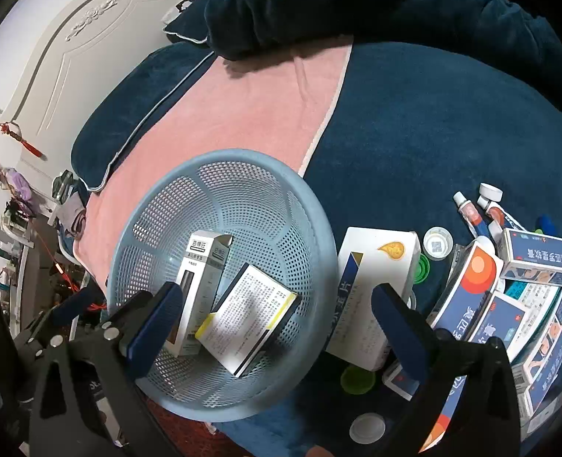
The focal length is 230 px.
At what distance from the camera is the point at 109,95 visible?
1.705 ft

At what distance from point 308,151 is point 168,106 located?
1.503ft

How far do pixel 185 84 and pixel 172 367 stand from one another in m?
0.664

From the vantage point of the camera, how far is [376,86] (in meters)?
0.278

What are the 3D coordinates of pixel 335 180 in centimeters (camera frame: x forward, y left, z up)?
(24.3, -6.0, 5.3)

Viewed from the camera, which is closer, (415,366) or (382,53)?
(415,366)

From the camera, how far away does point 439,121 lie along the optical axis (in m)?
0.216

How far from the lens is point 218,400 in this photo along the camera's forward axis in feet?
0.455

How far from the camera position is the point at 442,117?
217mm

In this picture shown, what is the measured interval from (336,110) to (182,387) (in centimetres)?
38.3

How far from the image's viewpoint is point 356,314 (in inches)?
5.80

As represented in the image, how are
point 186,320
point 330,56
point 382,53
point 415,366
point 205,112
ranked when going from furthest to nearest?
point 205,112 > point 330,56 > point 382,53 > point 186,320 > point 415,366

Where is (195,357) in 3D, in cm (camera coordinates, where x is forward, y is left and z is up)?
(20.6, 9.2, -14.1)

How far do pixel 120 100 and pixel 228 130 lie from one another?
0.497 meters

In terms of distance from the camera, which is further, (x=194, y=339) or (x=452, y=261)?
(x=194, y=339)

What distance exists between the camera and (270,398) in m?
0.116

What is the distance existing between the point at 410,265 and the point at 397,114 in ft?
0.706

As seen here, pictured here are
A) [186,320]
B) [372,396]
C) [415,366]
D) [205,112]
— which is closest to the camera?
[415,366]

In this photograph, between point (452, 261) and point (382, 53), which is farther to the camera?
point (382, 53)

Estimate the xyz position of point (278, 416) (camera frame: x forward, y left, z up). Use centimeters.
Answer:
(16.1, 0.0, -18.0)

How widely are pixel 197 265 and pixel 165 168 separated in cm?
25.5

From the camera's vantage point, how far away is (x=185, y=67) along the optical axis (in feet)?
1.704

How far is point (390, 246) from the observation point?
0.502 ft
